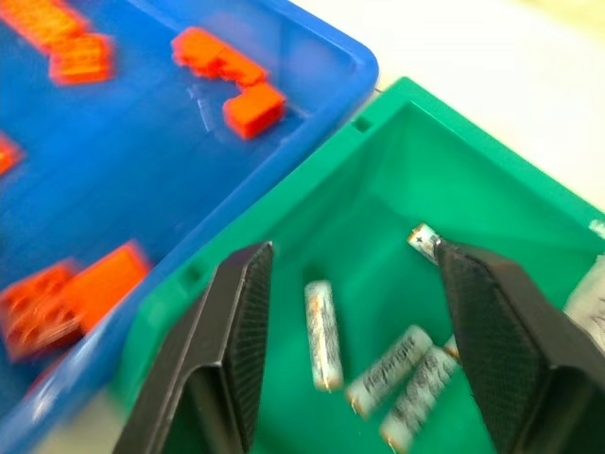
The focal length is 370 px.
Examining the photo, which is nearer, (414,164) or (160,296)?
(160,296)

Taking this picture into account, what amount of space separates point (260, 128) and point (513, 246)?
150 millimetres

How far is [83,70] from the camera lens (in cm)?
23.4

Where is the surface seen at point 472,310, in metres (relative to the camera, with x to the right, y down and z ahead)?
(0.037, 0.018, 0.079)

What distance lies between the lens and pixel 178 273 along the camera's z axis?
0.397ft

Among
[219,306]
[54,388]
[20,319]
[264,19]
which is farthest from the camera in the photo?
[264,19]

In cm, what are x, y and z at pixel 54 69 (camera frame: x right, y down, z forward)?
(-15.7, -10.1, 23.7)

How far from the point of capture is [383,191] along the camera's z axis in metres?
0.206

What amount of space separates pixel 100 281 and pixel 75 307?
1.4 centimetres

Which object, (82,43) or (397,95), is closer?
(397,95)

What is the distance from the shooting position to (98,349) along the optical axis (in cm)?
11.6

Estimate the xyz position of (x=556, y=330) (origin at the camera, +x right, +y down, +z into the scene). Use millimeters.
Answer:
(42, 17, 60)

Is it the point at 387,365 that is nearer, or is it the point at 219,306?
the point at 219,306

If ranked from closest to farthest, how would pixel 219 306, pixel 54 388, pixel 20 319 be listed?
1. pixel 219 306
2. pixel 54 388
3. pixel 20 319

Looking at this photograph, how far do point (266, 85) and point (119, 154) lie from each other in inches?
3.79

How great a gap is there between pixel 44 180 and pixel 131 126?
0.057 meters

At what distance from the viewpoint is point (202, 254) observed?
0.409 ft

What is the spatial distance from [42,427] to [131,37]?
9.41 inches

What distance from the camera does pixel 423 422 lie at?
161 millimetres

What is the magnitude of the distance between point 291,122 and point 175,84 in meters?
0.080

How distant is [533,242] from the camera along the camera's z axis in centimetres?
15.9

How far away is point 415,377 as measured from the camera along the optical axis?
0.168 meters

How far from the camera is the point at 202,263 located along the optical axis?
0.123 m
